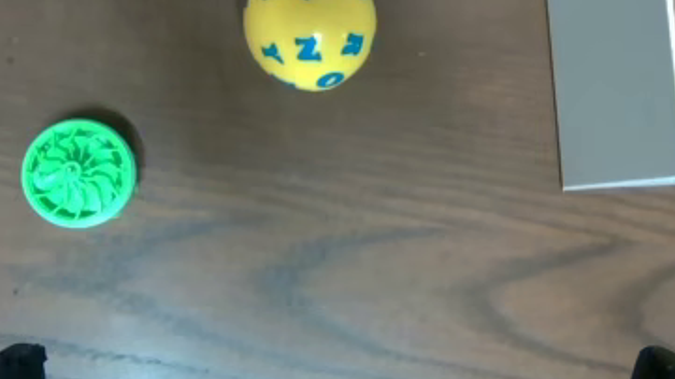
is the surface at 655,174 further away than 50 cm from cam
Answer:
no
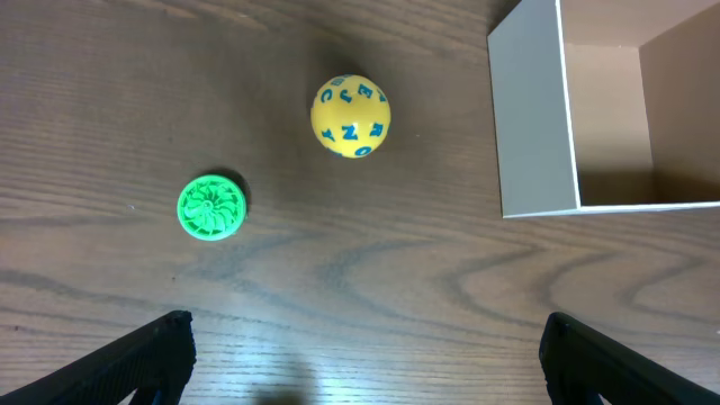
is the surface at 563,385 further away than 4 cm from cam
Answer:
yes
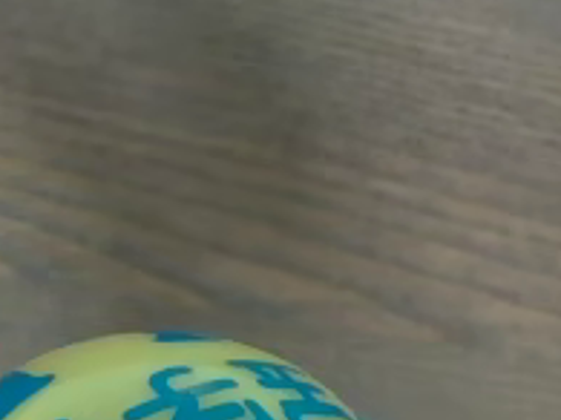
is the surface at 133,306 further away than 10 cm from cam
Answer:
yes
